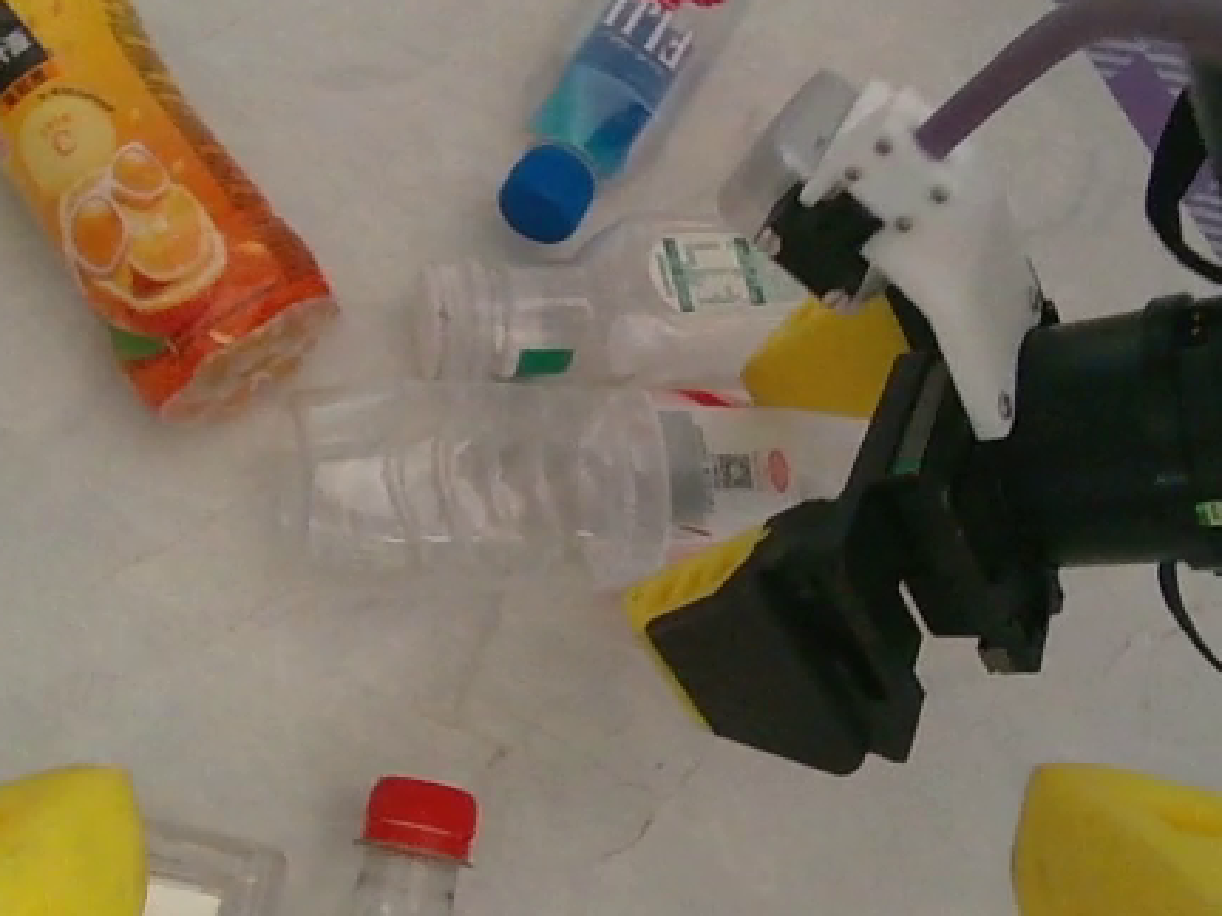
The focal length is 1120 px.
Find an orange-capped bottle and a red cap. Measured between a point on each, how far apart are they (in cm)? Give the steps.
Orange-capped bottle: pixel (211, 299), depth ≈ 30.1 cm
Red cap: pixel (412, 812), depth ≈ 28.9 cm
Offset in the image plane ≈ 14.6 cm
Depth offset = 30.1 - 28.9 = 1.2 cm
Total distance = √(offset in the image plane² + depth offset²) = √(14.6² + 1.2²) = 14.6 cm
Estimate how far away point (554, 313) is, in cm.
36.6
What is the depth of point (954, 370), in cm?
23.8
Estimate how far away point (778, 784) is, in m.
0.381
